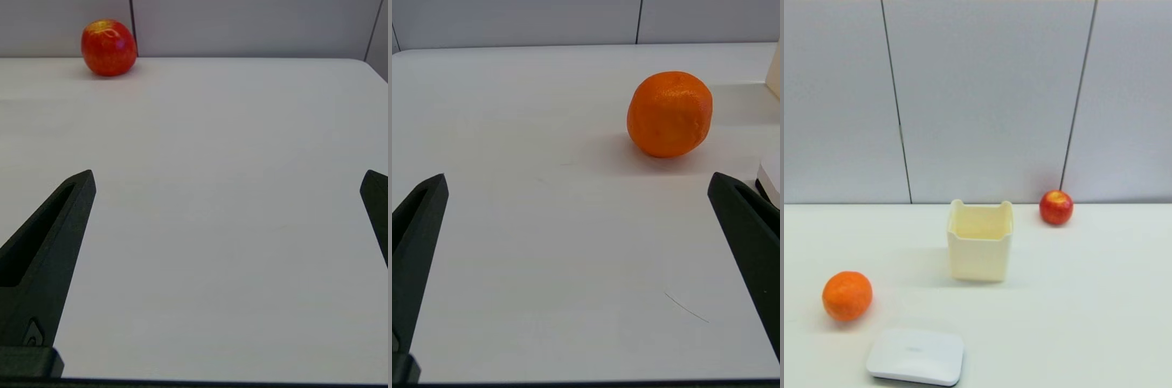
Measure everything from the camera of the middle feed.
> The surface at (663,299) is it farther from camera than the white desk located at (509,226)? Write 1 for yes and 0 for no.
0
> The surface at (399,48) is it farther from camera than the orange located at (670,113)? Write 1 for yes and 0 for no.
1
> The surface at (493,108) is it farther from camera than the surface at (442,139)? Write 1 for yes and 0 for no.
1
